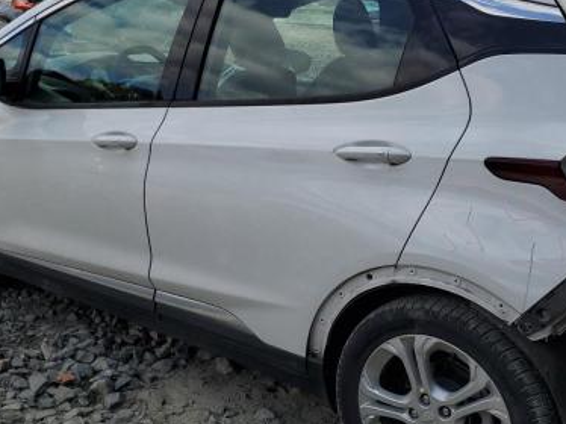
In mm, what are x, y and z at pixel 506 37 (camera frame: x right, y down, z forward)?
(644, -504, 2251)

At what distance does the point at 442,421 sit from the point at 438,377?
0.13m

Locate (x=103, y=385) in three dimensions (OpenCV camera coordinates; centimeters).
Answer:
(-74, 72, 332)

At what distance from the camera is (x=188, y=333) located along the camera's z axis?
3.05 m

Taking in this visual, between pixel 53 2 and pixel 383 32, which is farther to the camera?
pixel 53 2

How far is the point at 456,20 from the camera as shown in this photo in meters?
2.35

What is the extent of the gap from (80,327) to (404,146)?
218 cm

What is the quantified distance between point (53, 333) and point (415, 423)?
2052mm

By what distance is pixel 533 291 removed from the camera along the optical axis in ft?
6.86

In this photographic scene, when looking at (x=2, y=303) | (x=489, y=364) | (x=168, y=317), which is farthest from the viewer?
(x=2, y=303)

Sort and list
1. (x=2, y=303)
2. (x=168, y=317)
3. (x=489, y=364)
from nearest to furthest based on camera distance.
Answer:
(x=489, y=364) → (x=168, y=317) → (x=2, y=303)

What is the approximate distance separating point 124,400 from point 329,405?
2.78 ft

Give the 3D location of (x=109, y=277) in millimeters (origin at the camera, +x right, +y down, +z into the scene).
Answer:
(-704, 269, 3288)

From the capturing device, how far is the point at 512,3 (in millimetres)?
2267

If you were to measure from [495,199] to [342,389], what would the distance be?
2.75 feet

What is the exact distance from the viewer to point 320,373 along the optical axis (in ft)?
8.81

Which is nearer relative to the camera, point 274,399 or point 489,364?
point 489,364

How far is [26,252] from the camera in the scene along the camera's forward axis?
3673mm

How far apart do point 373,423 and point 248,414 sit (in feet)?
2.44

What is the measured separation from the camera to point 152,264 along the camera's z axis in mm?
3069

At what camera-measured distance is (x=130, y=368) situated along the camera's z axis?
3486 mm

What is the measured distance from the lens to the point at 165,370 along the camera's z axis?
3.48 m

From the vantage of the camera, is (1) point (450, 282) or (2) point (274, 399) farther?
(2) point (274, 399)
